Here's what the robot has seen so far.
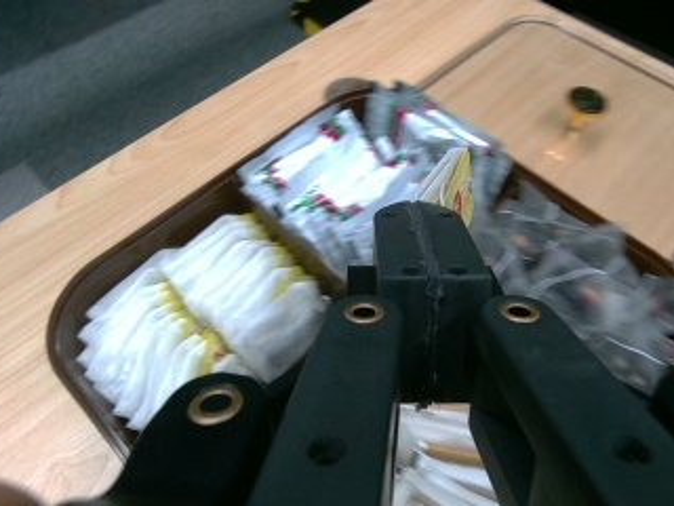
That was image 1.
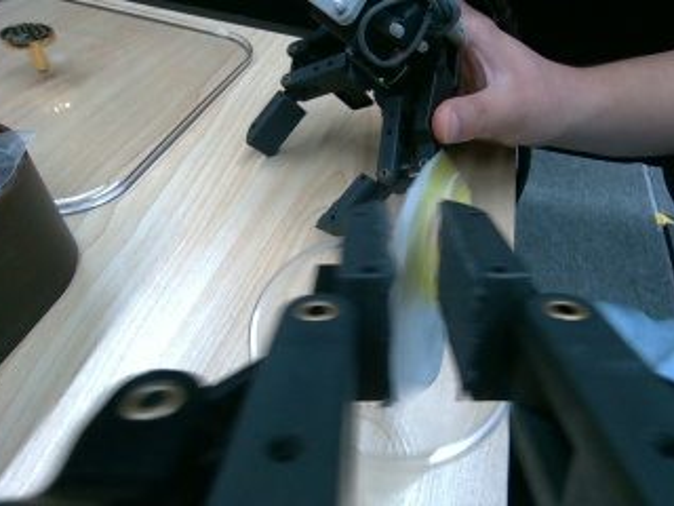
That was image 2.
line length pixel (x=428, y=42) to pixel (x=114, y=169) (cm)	20
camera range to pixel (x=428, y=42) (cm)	22
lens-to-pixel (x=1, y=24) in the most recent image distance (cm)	41
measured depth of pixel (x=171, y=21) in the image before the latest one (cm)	166
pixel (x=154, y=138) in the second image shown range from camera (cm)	32
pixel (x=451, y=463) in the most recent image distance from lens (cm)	19
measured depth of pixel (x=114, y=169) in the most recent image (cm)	30
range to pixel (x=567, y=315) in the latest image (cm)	7
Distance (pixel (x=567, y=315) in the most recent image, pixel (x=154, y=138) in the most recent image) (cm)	31
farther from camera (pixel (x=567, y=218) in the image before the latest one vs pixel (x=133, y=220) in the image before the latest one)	pixel (x=133, y=220) in the image before the latest one
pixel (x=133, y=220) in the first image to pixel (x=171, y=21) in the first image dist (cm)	160
